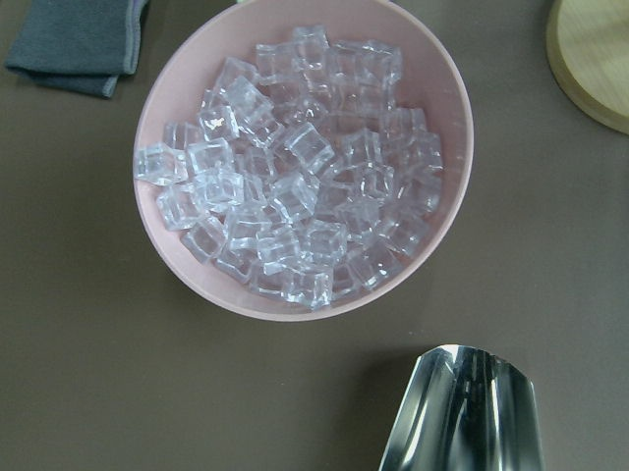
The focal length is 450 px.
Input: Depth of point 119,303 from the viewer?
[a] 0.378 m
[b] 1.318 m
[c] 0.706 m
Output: [a]
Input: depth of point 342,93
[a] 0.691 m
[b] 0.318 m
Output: [b]
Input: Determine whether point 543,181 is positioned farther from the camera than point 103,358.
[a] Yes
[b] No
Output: [b]
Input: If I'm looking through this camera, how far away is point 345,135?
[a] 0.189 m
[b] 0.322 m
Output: [b]
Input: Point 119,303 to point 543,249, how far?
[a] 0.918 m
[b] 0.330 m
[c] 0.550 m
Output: [b]
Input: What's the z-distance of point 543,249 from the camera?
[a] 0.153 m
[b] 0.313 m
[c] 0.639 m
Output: [b]
